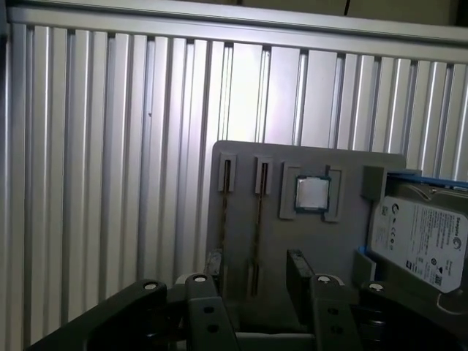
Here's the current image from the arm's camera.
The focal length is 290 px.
Question: How far should the jaws open to grab the processor chip? A rough figure will do.
Answer: 32 mm

Question: Of the two, the hard drive and the ram, which one is farther back?
Answer: The ram

Question: From this vantage point, how far off is the holder? A rough figure will do.
Answer: 307 mm

Question: Next, the distance between the ram at (260, 219) and the processor chip at (311, 194). A rough figure will do.
Answer: 58 mm

